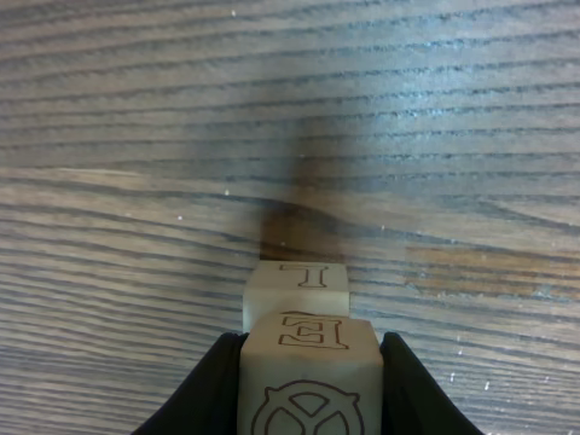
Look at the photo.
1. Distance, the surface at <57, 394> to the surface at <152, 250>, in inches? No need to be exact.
3
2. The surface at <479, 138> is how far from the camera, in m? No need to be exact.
0.13
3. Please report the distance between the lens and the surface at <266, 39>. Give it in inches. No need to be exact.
5
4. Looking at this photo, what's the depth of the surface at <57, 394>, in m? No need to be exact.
0.16
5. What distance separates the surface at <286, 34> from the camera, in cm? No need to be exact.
13
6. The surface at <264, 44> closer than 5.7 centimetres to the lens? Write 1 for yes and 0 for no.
0
